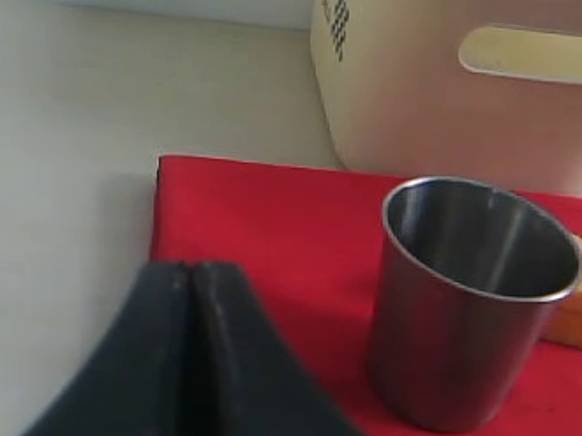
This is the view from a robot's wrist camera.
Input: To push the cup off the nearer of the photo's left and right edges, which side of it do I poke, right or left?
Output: left
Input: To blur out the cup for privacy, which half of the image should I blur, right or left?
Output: right
